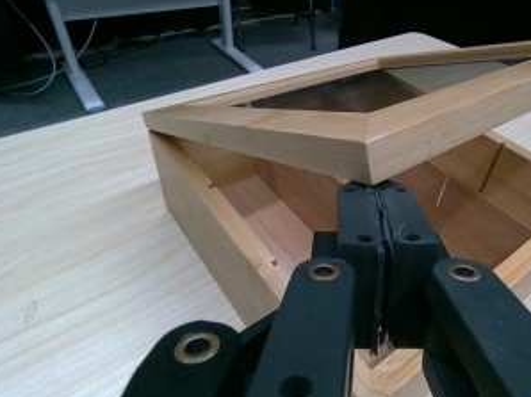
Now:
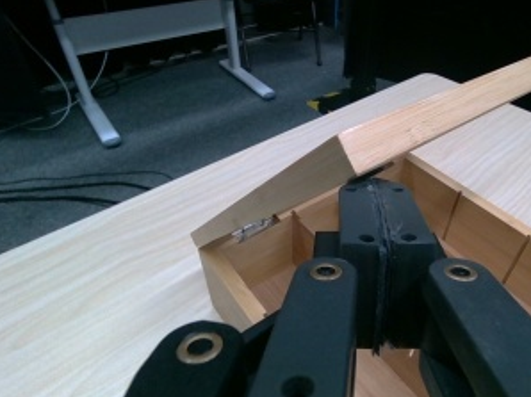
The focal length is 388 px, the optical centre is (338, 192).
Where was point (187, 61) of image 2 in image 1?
[179, 38]
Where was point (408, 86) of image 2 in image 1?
[394, 41]
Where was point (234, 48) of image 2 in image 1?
[227, 27]
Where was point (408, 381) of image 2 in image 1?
hidden
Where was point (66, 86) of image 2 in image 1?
[53, 54]
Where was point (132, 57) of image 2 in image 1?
[123, 31]
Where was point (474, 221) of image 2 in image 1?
hidden
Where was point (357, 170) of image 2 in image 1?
moved
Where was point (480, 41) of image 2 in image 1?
[473, 18]
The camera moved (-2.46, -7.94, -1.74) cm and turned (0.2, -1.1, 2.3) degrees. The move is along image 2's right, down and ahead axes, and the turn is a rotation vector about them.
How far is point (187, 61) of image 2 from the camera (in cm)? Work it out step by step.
Same point in image 1: (179, 38)
Lens distortion: small
With the camera's turn undone = (179, 38) rotated by (-0.2, 1.1, -2.3) degrees = (182, 47)
Shift in y = 47 − 61 = -14 px
Pixels from centre = 47 − 192 = -145 px
Depth = (focal length × move down − pixels from centre × move ahead) / shift = (388 × (-7.94) − (-145) × (-1.74)) / (-14) = (-3080.72 − 252.3) / (-14) = -3333.02 / (-14) = 238.1 cm
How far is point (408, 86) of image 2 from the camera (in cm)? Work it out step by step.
Same point in image 1: (394, 41)
Lens distortion: small
With the camera's turn undone = (394, 41) rotated by (-0.2, 1.1, -2.3) degrees = (395, 40)
Shift in y = 40 − 86 = -46 px
Pixels from centre = 40 − 192 = -152 px
Depth = (focal length × move down − pixels from centre × move ahead) / shift = (388 × (-7.94) − (-152) × (-1.74)) / (-46) = (-3080.72 − 264.48) / (-46) = -3345.2 / (-46) = 72.7 cm
